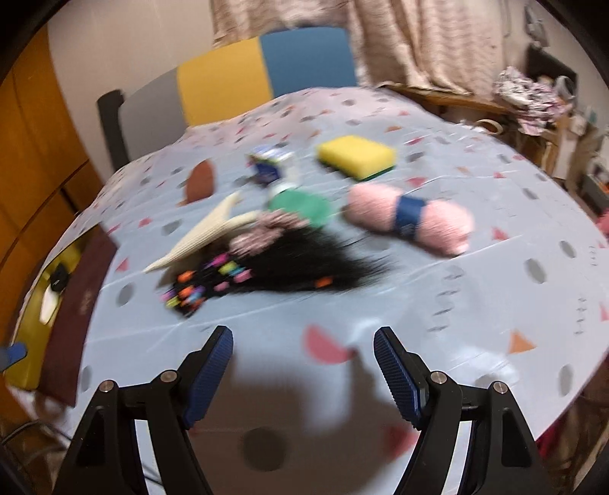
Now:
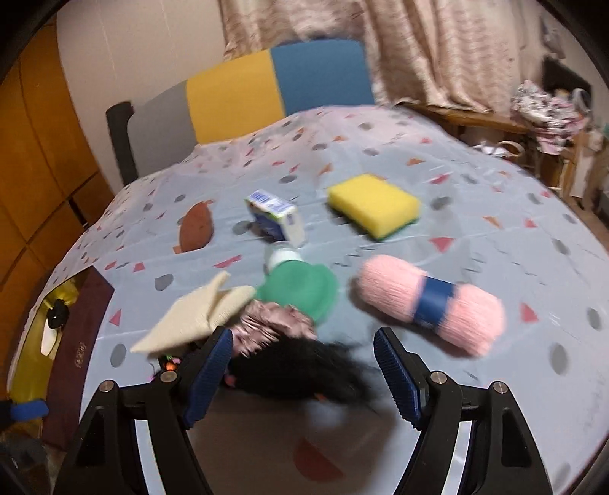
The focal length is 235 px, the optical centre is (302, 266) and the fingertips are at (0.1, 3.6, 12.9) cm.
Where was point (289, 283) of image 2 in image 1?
[290, 204]
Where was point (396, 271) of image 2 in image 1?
[376, 191]
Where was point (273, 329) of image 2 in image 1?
[278, 227]
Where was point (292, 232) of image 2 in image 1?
[290, 172]
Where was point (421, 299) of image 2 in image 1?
[399, 209]
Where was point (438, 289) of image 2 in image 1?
[412, 201]
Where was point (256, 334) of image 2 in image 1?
[263, 236]
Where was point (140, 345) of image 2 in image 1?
[153, 262]
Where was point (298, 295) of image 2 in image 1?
[298, 210]
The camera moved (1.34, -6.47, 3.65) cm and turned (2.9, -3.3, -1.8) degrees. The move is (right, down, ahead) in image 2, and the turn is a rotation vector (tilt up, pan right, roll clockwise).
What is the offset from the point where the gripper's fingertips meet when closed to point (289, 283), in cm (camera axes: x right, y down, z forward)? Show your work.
Match in image 1: (290, 204)
Lens distortion: small
Corrected for the turn = (290, 204) rotated by (-2.9, 3.3, 1.8) degrees = (305, 216)
Parallax in y = 216 - 283 = -67 px
Pixels from centre = 216 - 266 = -50 px
Depth = (focal length * move down - pixels from centre * move ahead) / parallax = (235 * (-6.47) - (-50) * 3.65) / (-67) = (-1520.45 - (-182.5)) / (-67) = -1337.95 / (-67) = 20.0 cm
Right of the camera = (x - centre x) * depth / focal length = (289 - 302) * 20.0 / 235 = -1.1 cm
Down from the camera = (y - centre y) * depth / focal length = (283 - 266) * 20.0 / 235 = 1.4 cm
Offset = (right, down, depth) - fingertips = (-1.1, 1.4, 20.0) - (0.1, 3.6, 12.9) = (-1.2, -2.2, 7.1) cm
Would the fingertips close on that exact spot? no
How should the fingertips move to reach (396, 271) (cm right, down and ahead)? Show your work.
Match in image 1: (376, 191)
Lens distortion: too large to triangulate
Depth by eye ~ 17.1 cm
Right of the camera ~ 7.2 cm
Down from the camera ~ 0.4 cm
Offset = (right, down, depth) - fingertips = (7.2, 0.4, 17.1) - (0.1, 3.6, 12.9) = (7.1, -3.2, 4.2) cm
Would the fingertips close on that exact spot? no
